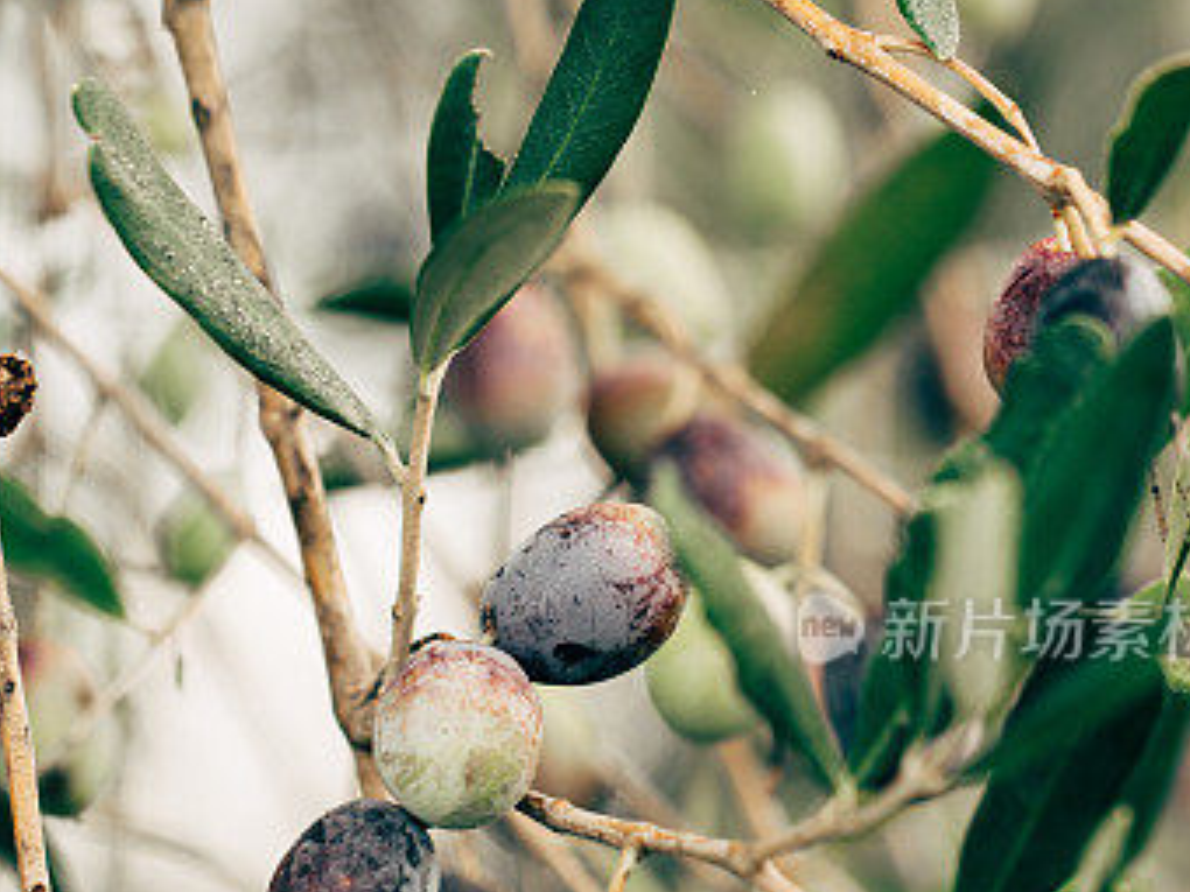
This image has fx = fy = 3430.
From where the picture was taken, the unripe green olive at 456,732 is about 34 centimeters away.
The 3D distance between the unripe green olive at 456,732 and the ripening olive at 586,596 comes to 3 centimeters.
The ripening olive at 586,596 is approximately 2 centimeters in width.
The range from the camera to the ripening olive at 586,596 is 36 centimeters.
